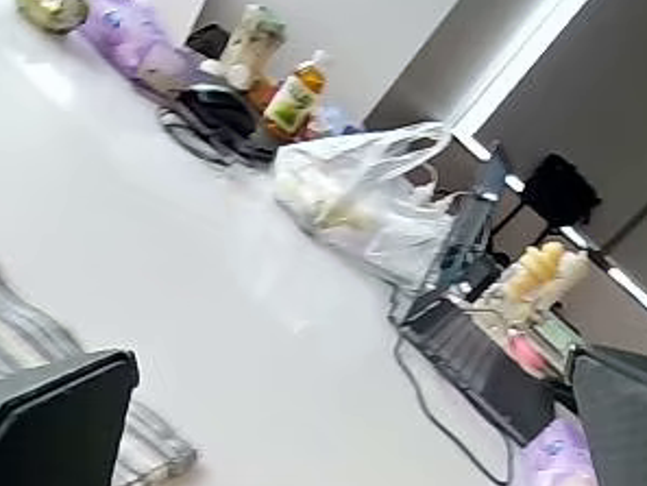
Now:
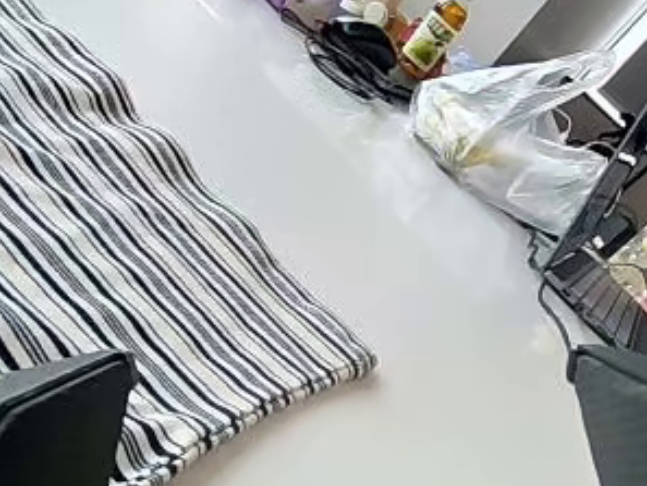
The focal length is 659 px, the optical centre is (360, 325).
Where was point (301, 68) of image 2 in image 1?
[153, 139]
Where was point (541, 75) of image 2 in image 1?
[389, 143]
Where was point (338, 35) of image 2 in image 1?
[195, 103]
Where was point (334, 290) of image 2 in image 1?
[161, 383]
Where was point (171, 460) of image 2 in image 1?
out of view
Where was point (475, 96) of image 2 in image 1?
[330, 163]
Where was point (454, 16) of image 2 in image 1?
[312, 82]
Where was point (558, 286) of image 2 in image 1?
[417, 340]
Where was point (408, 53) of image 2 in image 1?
[271, 115]
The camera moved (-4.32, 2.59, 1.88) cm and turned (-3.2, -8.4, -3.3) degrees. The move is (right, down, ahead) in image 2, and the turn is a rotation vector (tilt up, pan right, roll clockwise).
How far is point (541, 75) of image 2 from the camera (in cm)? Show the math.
Same point in image 1: (389, 143)
Lens distortion: small
With the camera's turn undone = (389, 143) rotated by (3.2, 8.4, 3.3) degrees = (500, 104)
Parallax in x = 500 - 541 = -41 px
Pixels from centre = 500 - 360 = 140 px
Depth = (focal length * move right - pixels from centre * move ahead) / parallax = (659 * (-4.32) - 140 * 1.88) / (-41) = (-2846.88 - 263.2) / (-41) = -3110.08 / (-41) = 75.9 cm
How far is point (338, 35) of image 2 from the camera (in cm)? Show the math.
Same point in image 1: (195, 103)
Lens distortion: small
With the camera's turn undone = (195, 103) rotated by (3.2, 8.4, 3.3) degrees = (306, 61)
Parallax in x = 306 - 338 = -32 px
Pixels from centre = 306 - 360 = -54 px
Depth = (focal length * move right - pixels from centre * move ahead) / parallax = (659 * (-4.32) - (-54) * 1.88) / (-32) = (-2846.88 - (-101.52)) / (-32) = -2745.36 / (-32) = 85.8 cm
